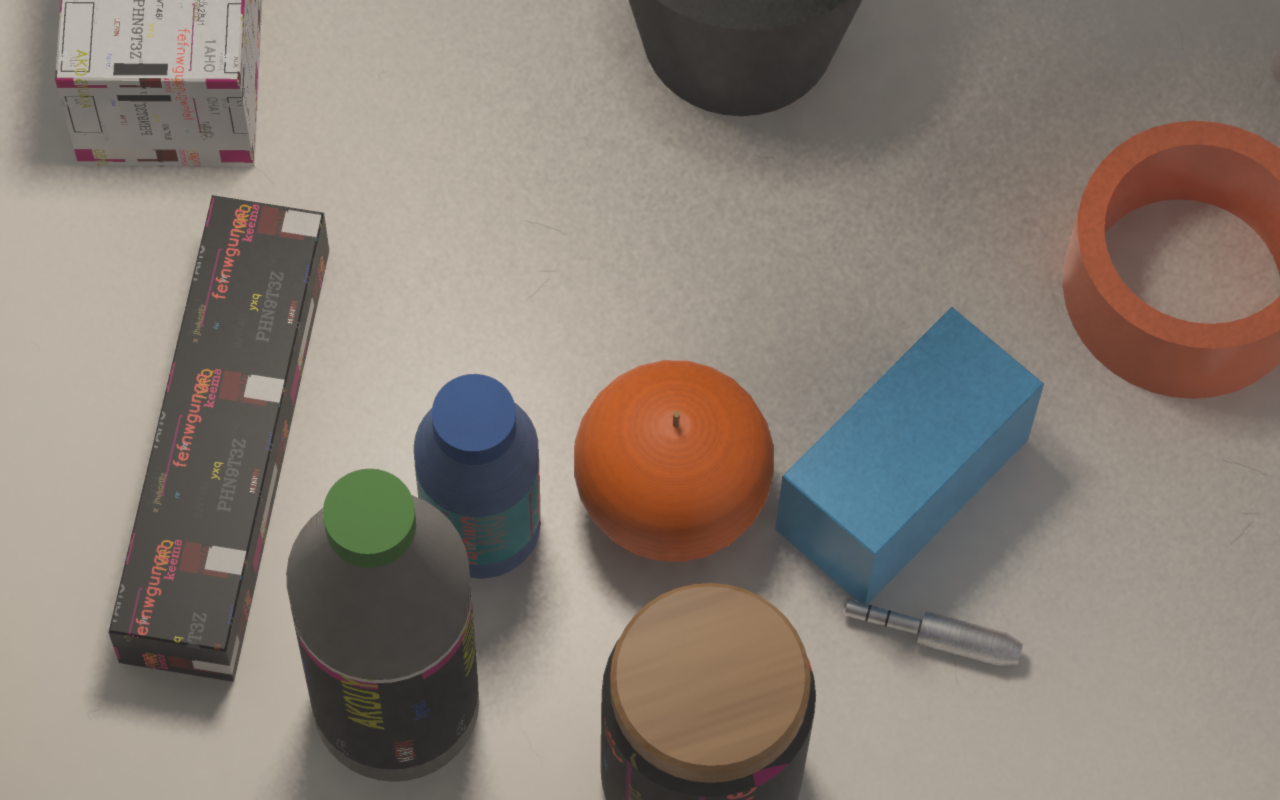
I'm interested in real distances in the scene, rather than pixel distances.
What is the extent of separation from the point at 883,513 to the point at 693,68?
202 millimetres

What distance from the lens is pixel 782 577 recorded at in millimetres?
1419

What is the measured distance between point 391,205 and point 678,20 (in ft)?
0.490

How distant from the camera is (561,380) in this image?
144.9cm

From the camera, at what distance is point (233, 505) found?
1.389 meters

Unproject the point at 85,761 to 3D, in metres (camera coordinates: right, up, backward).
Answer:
(-0.206, -0.134, -1.386)

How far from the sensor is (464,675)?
4.352ft

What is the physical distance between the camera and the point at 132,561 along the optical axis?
4.525 ft

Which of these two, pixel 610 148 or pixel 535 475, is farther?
pixel 610 148

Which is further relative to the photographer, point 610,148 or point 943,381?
point 610,148

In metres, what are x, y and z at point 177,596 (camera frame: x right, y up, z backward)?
(-0.170, -0.072, -1.374)

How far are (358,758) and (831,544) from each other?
192mm

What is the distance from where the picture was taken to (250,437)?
1399 millimetres

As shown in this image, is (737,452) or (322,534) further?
(737,452)

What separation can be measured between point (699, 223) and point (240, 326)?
7.48 inches

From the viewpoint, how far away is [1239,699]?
1.402m

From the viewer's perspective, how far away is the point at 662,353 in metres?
1.455

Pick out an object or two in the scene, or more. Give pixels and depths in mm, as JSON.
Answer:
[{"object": "jar", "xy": [706, 700], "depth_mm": 1281}, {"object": "box", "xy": [220, 440], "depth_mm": 1399}]
